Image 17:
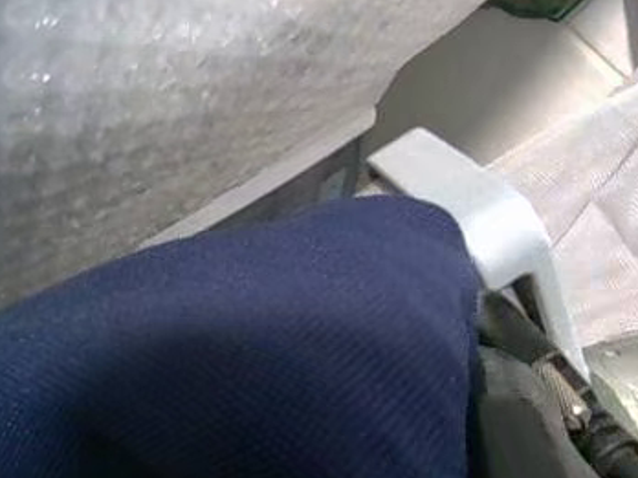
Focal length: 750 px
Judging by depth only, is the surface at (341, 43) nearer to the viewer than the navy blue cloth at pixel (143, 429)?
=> Nope
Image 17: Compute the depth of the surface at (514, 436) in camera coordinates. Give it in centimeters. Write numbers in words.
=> Seven centimetres
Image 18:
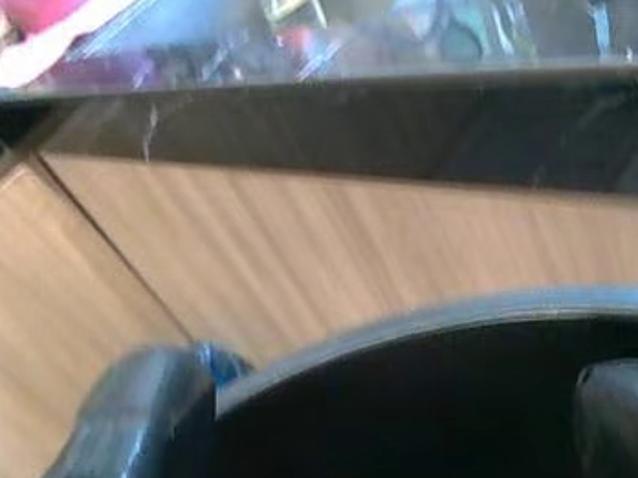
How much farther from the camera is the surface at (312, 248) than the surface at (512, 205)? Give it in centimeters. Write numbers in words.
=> Twenty-seven centimetres
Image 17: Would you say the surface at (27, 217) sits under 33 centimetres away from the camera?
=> Yep
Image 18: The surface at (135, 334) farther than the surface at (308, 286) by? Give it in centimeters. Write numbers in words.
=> Thirty-nine centimetres
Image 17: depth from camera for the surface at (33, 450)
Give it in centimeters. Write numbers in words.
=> Seven centimetres
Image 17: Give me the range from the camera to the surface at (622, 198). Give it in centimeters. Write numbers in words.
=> Forty-one centimetres
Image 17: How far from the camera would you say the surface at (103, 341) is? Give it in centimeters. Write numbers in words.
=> Seven centimetres
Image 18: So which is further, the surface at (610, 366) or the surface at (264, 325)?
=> The surface at (264, 325)
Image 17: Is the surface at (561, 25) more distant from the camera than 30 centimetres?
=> Yep
